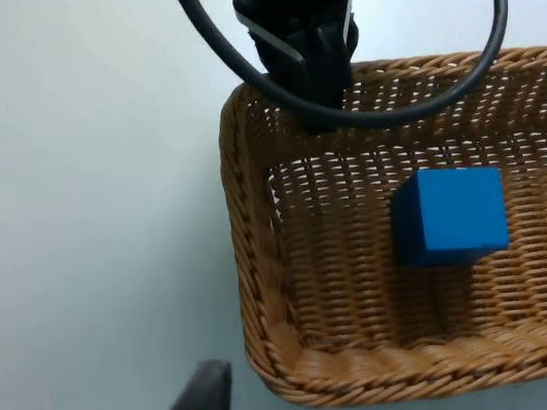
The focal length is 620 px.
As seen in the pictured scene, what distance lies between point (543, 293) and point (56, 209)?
1.126 ft

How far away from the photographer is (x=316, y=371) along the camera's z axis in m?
0.343

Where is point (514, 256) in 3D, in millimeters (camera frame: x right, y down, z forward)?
(168, 36, 444)

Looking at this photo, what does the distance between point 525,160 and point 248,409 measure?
270 mm

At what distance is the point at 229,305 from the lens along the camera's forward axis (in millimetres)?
425

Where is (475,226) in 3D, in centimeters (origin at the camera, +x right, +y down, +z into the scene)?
(12.3, 1.3, 38.6)

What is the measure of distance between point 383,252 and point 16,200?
258 millimetres

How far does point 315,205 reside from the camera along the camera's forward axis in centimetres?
44.7

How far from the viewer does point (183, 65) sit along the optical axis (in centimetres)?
49.0

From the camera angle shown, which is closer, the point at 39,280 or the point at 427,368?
the point at 427,368

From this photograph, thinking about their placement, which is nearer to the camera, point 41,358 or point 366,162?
point 41,358

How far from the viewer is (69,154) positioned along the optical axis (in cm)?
45.4

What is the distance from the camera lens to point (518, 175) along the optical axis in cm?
46.7

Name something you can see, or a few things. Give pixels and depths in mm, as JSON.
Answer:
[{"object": "blue cube", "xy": [449, 217], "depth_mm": 386}]

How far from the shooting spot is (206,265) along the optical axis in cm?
43.4

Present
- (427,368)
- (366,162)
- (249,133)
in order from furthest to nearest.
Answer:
(366,162), (249,133), (427,368)

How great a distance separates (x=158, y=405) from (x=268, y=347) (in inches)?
4.24

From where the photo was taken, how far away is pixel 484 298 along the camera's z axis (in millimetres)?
433
